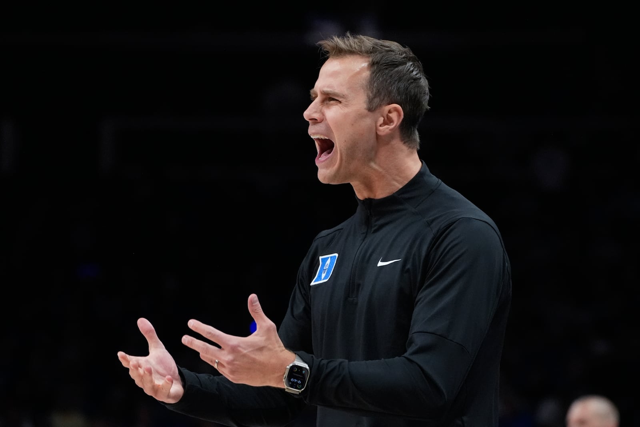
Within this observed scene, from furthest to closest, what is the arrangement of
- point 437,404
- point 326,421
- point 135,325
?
point 135,325
point 326,421
point 437,404

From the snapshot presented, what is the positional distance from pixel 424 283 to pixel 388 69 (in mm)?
945

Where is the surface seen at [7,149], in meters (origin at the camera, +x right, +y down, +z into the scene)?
(-4.00, -0.82, 20.87)

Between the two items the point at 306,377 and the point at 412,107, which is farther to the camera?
the point at 412,107

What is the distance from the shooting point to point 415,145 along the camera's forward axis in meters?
5.54

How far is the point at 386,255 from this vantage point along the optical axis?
197 inches

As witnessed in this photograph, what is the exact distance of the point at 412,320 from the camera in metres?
4.57

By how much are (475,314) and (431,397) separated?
366 millimetres

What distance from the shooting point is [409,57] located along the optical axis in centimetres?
555

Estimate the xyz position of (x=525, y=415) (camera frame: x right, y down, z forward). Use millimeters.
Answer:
(2026, 1985, 16094)

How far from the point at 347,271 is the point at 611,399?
39.4 feet

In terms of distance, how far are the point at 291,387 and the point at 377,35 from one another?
15.6m

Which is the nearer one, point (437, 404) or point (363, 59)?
point (437, 404)

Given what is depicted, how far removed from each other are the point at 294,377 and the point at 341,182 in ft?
4.56

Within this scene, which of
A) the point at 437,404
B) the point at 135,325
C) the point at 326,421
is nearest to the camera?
the point at 437,404

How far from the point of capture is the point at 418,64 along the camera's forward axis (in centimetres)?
563

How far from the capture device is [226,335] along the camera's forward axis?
4187 millimetres

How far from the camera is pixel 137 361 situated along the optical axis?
5.01 m

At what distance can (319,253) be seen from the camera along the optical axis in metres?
5.82

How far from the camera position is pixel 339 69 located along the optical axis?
542 centimetres

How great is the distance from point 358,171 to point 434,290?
942mm

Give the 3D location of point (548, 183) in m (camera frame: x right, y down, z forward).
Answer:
(2.93, -0.39, 20.98)

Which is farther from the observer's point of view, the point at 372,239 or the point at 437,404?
the point at 372,239
